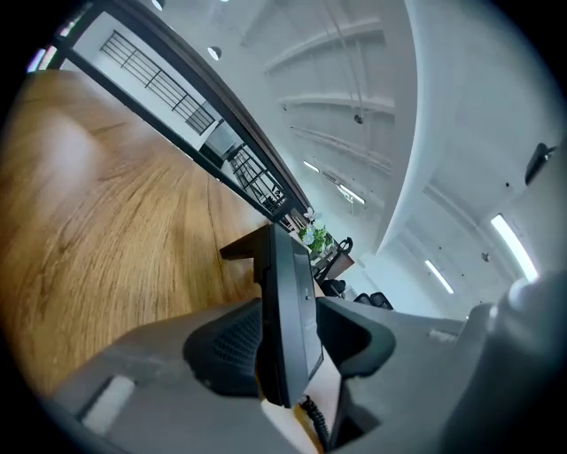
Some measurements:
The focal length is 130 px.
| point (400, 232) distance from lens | 3576 mm. |
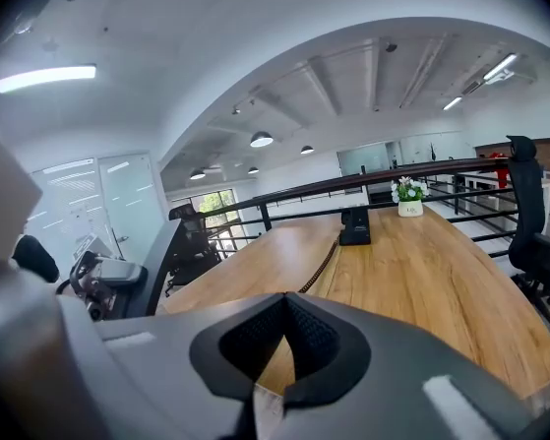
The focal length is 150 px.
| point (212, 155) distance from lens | 5167 mm. |
